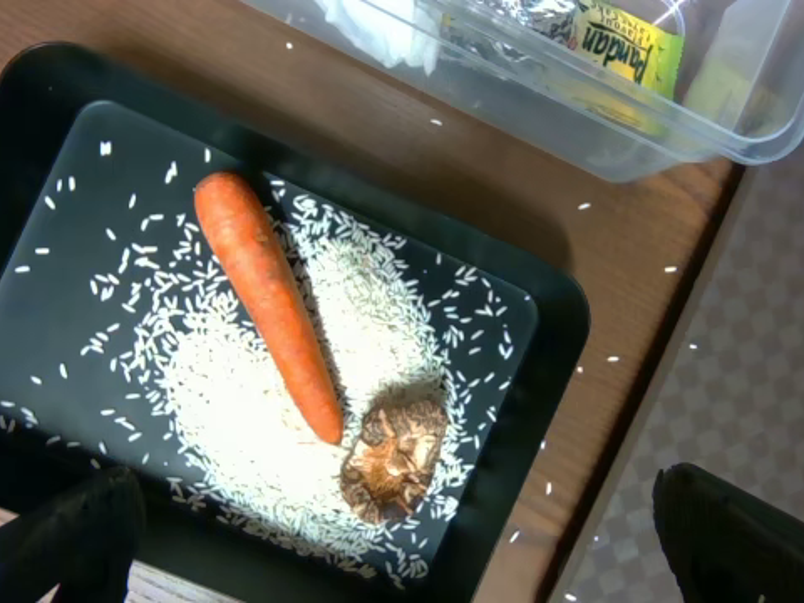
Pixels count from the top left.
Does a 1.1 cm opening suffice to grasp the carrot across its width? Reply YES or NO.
NO.
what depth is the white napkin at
24.2 cm.
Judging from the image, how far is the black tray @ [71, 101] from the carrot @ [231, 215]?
9.8 cm.
